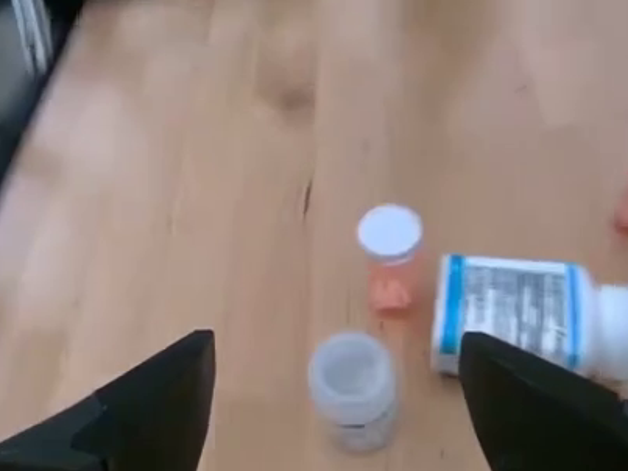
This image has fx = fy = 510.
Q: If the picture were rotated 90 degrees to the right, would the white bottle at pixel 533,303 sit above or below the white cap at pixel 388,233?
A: Below.
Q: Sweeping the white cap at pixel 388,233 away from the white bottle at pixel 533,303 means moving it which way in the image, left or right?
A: Left.
